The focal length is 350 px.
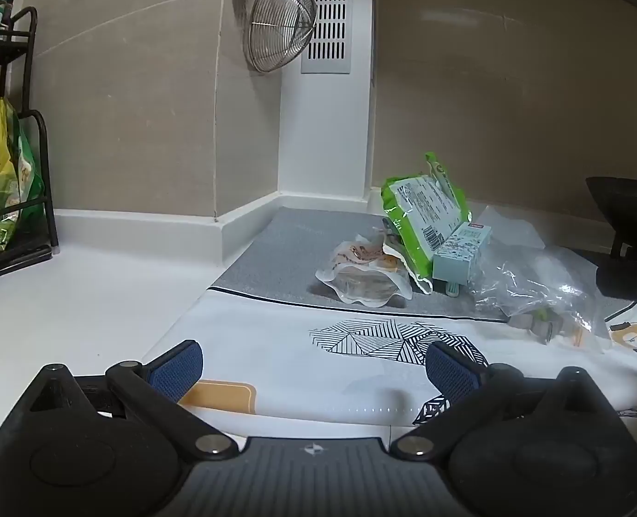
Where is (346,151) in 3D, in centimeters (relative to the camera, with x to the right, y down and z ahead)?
(4.6, -17.4, 54.3)

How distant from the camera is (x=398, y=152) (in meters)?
0.66

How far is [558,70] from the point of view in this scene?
53.3 centimetres

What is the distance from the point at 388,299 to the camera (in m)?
0.31

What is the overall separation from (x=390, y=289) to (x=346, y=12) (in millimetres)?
459

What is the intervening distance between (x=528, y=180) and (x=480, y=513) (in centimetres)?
74.5

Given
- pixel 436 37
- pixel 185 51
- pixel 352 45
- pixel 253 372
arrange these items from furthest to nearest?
1. pixel 436 37
2. pixel 352 45
3. pixel 185 51
4. pixel 253 372

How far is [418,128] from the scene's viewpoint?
637mm

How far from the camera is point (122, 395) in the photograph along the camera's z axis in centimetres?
7.5

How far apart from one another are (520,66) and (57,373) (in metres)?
0.82

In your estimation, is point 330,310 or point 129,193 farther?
point 129,193

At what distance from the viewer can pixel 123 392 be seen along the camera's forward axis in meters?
0.07

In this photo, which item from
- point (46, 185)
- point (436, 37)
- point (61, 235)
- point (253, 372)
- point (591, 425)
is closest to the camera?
point (591, 425)

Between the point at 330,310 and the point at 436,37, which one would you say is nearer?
the point at 330,310

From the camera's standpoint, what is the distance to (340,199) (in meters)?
0.56

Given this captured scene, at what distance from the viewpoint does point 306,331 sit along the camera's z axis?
0.810 ft

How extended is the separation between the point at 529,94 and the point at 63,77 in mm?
846

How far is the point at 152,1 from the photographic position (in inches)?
11.91

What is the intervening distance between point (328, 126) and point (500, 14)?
481mm

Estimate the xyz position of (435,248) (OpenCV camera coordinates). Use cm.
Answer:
(12.5, -1.1, 35.7)

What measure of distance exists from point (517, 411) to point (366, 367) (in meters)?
0.13

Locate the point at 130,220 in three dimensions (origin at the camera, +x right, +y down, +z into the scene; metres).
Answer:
(-0.238, -0.049, 0.391)

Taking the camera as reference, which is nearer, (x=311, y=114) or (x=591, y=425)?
(x=591, y=425)
